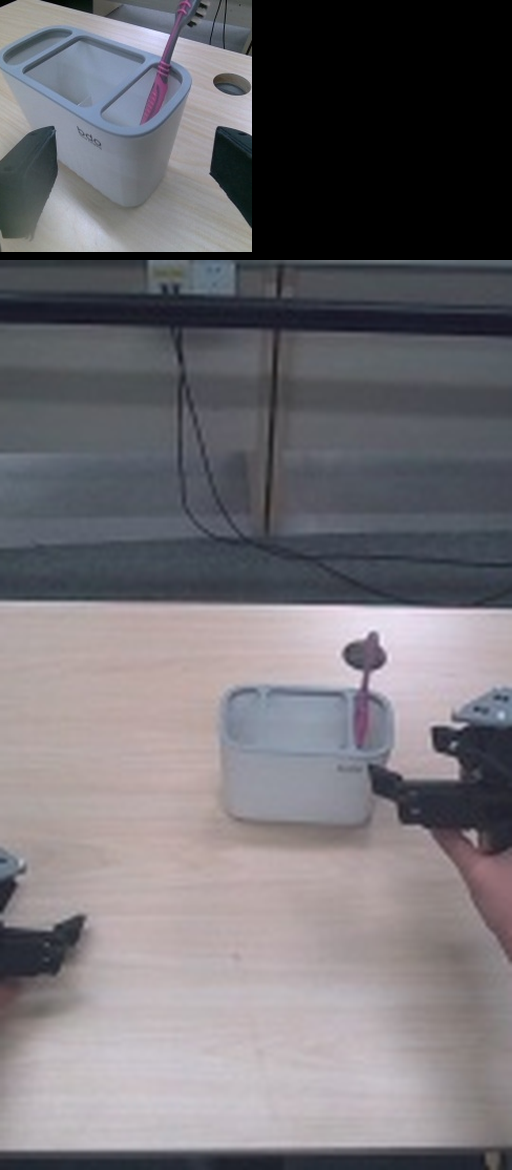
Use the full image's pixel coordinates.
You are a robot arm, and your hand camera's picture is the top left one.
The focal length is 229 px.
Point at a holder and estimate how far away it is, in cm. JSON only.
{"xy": [91, 131], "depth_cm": 13.6}
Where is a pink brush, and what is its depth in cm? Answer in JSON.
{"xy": [165, 68], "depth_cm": 16.1}
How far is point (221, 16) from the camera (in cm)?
126.8
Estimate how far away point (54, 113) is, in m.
0.160
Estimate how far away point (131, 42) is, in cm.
40.8
